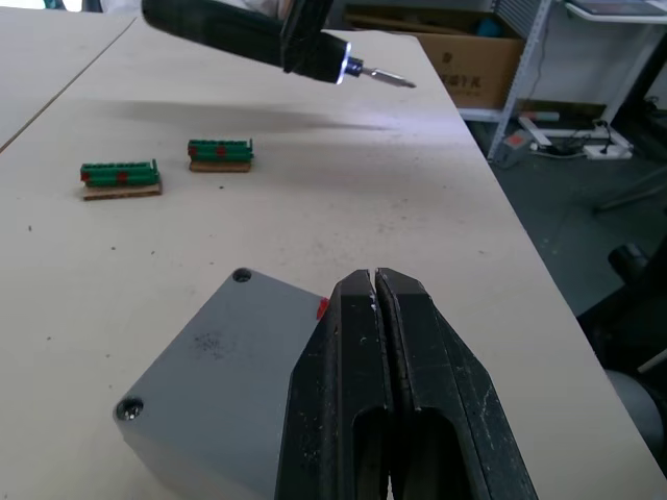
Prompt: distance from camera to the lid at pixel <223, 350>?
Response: About 5.6 in

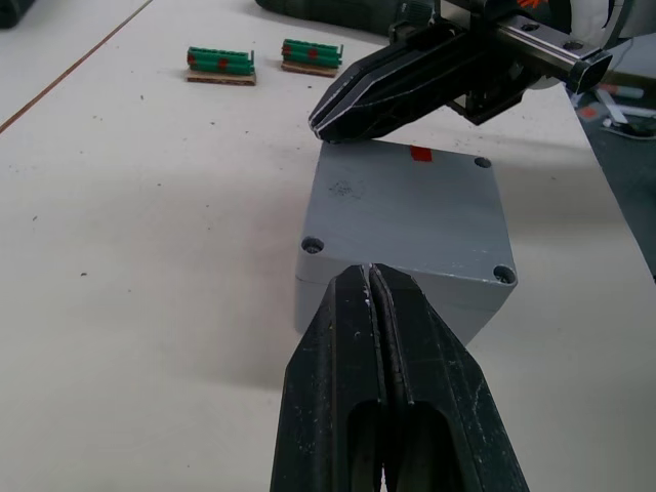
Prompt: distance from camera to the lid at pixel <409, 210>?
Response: About 6.0 in

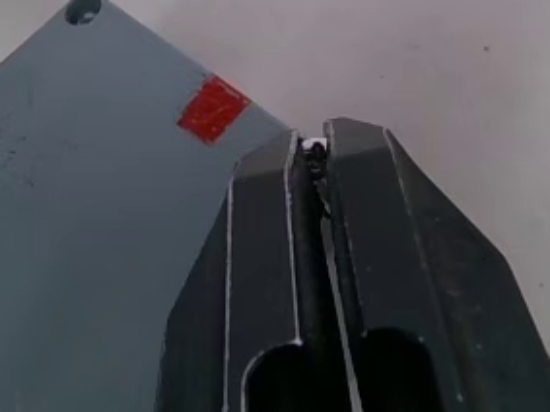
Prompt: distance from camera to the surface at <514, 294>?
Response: About 2.7 in

